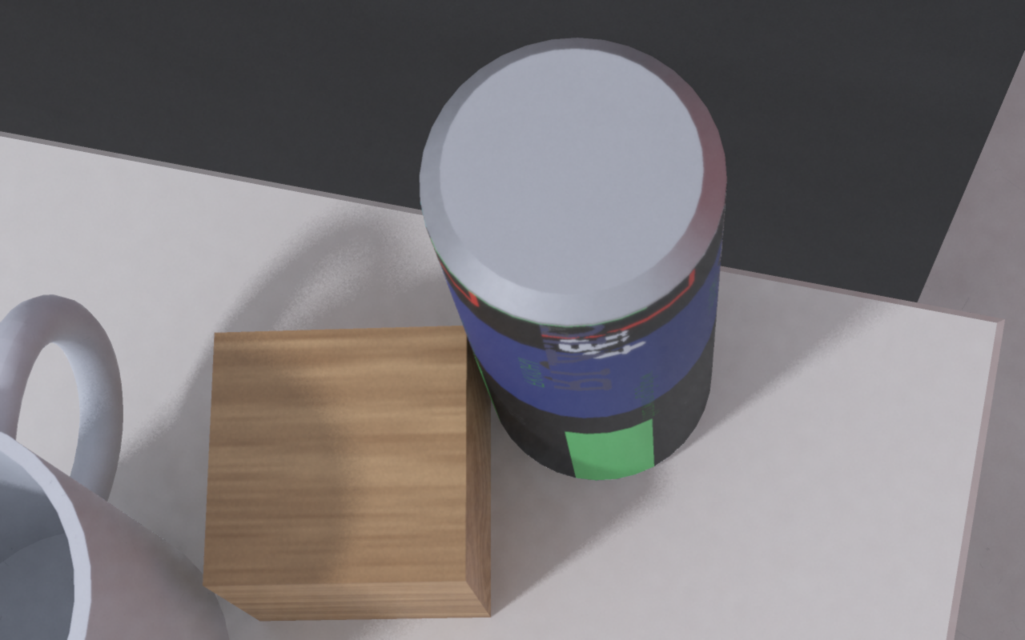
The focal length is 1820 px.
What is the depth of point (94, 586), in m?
0.325
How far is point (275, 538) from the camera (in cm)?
37.6
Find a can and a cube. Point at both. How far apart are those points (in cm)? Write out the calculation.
Can: at (582, 249), depth ~ 30.5 cm
Cube: at (349, 474), depth ~ 37.9 cm
Offset across the image ~ 6.4 cm
Depth offset = 37.9 - 30.5 = 7.4 cm
Total distance = sqrt(offset across the image**2 + depth offset**2) = sqrt(6.4**2 + 7.4**2) = 9.8 cm
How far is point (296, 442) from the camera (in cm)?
38.2
